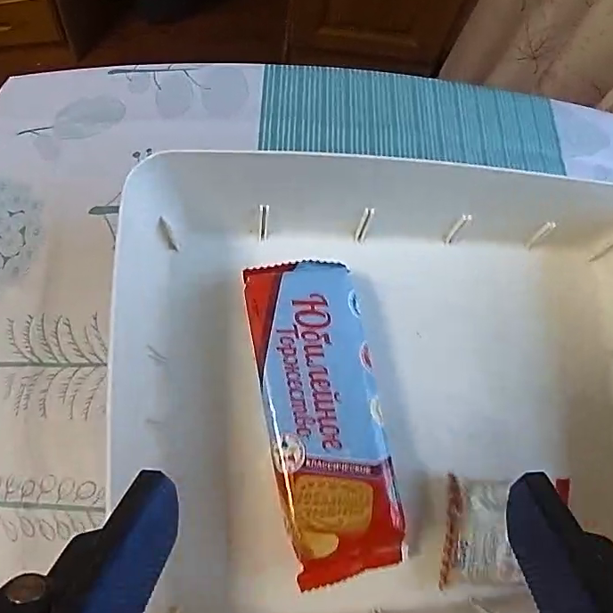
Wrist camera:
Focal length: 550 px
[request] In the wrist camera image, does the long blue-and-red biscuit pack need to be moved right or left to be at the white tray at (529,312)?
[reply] right
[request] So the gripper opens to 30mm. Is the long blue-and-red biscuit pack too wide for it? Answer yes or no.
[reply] yes
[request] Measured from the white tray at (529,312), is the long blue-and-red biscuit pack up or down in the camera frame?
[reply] down
